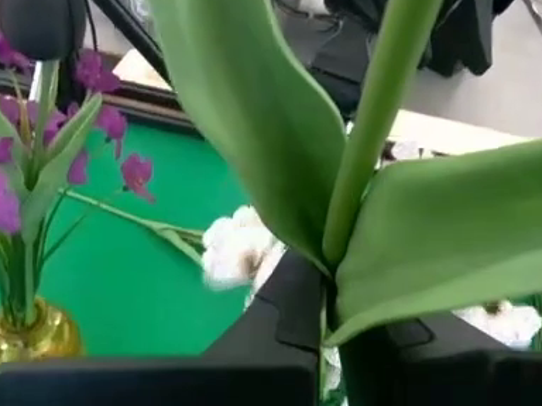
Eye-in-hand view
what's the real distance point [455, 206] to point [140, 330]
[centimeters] About 44 centimeters, straight-line.
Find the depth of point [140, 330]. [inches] 18 inches.
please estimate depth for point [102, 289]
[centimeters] 49 centimeters.
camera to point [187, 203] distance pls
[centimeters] 59 centimeters.
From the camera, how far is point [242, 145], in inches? Maybe 4 inches.
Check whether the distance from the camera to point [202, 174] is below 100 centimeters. Yes.
